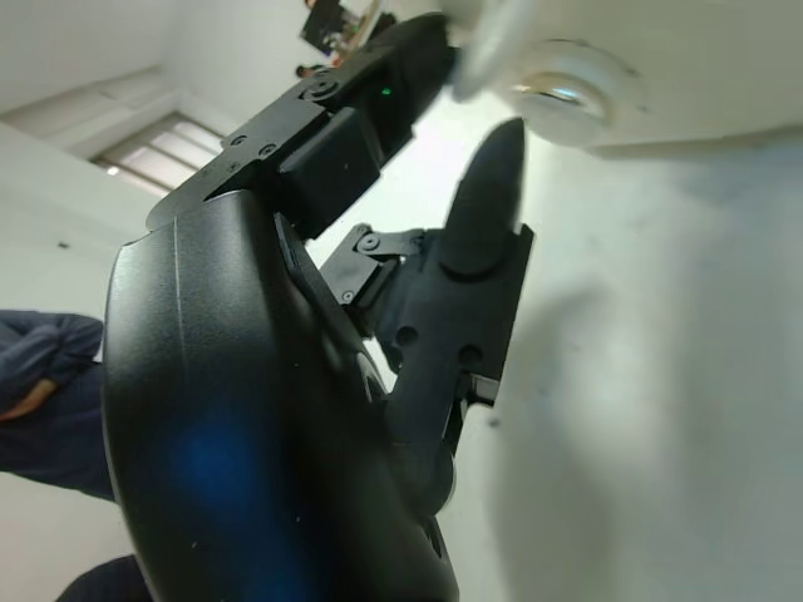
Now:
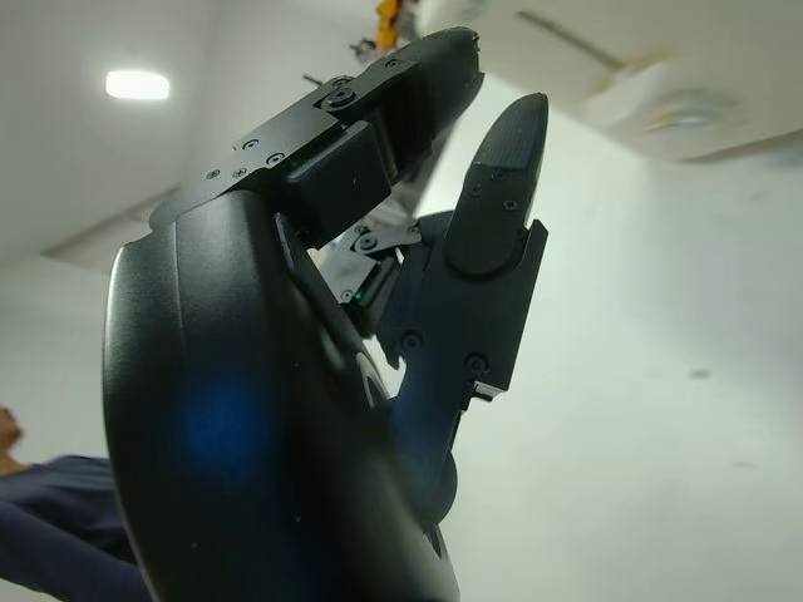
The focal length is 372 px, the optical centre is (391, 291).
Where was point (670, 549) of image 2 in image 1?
out of view
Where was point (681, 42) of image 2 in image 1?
out of view
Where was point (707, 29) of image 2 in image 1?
out of view
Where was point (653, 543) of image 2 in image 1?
out of view
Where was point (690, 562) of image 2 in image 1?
out of view
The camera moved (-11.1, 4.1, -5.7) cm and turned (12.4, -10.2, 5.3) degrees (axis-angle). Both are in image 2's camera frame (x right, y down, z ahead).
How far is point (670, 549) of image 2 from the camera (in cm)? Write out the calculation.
In image 1: out of view, so can't triangulate
Depth: about 16.3 cm
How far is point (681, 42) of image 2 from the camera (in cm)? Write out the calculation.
In image 1: out of view, so can't triangulate
Depth: about 13.4 cm
